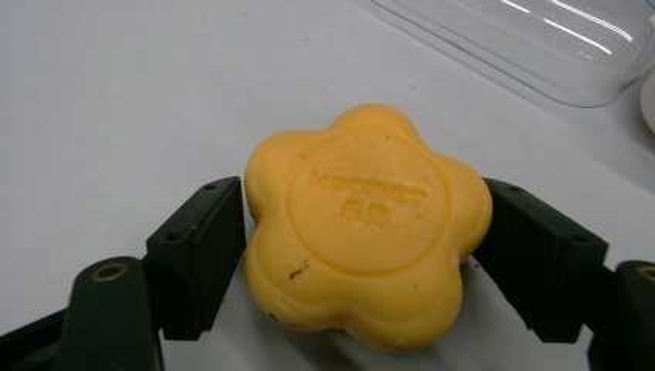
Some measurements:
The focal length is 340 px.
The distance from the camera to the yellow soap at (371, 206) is 7.7 cm.
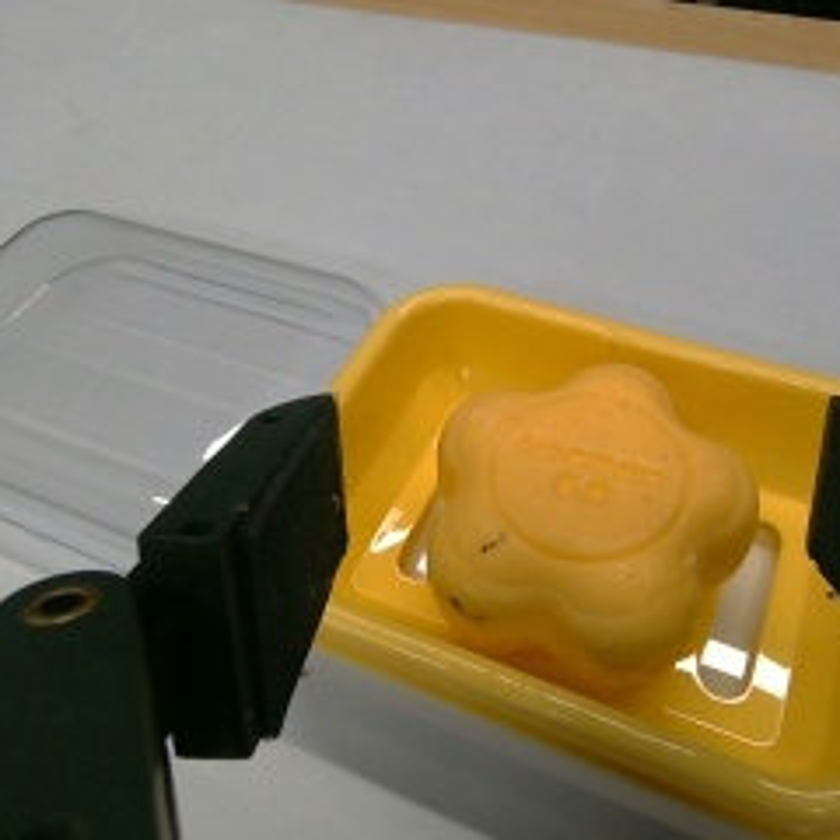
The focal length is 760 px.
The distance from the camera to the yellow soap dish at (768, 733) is 14.9 cm.
